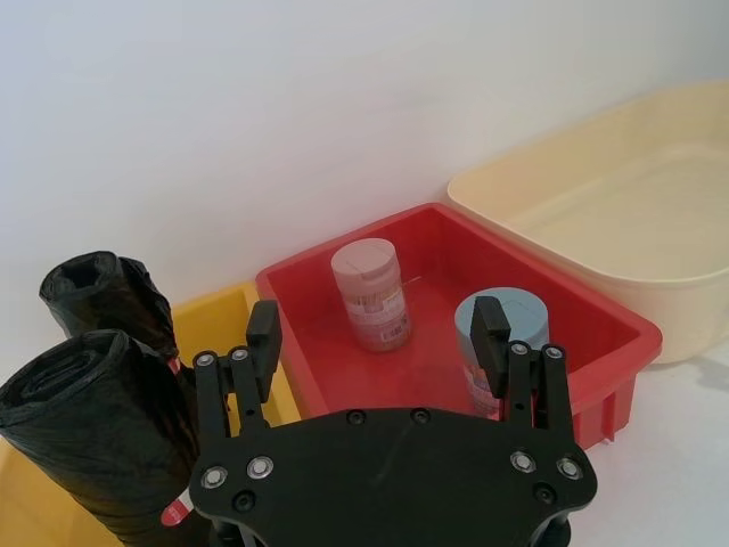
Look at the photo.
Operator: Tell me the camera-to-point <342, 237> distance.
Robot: 42.6 cm
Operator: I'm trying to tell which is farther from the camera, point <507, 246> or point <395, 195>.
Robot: point <395, 195>
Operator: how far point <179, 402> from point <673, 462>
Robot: 26.9 cm
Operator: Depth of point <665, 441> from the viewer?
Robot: 26.5 cm
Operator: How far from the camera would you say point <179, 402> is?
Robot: 18.3 cm
